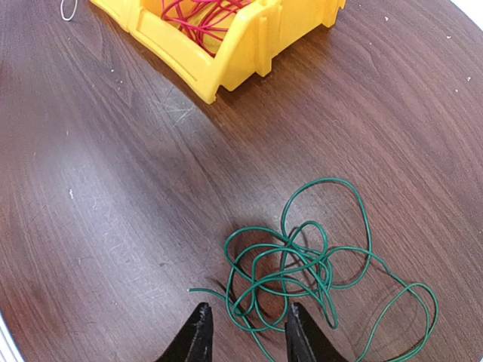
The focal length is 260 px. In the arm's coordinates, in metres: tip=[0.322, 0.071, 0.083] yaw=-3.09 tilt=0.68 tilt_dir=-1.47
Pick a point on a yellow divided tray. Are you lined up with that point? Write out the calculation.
Yellow divided tray: at (266, 26)
Spot straight below the gripper: (253, 290)
Gap right in the picture ≈ 0.013 m
Gap up in the picture ≈ 0.152 m
Picture right, in the arm's axes = (cos(yaw), sin(yaw)) = (cos(-3.09), sin(-3.09)) = (-0.999, -0.052)
Picture up, in the arm's axes = (-sin(yaw), cos(yaw)) = (0.052, -0.999)
Move = gap right × picture right + gap up × picture up = 0.013 × (-0.999, -0.052) + 0.152 × (0.052, -0.999) = (-0.005, -0.153) m
New position = tip + move = (0.322, 0.071) + (-0.005, -0.153) = (0.317, -0.082) m
Length of the move = √((-0.005)² + (-0.153)²) = 0.153 m
Lined up (within 0.02 m)? 0.153 ≥ 0.02, so no
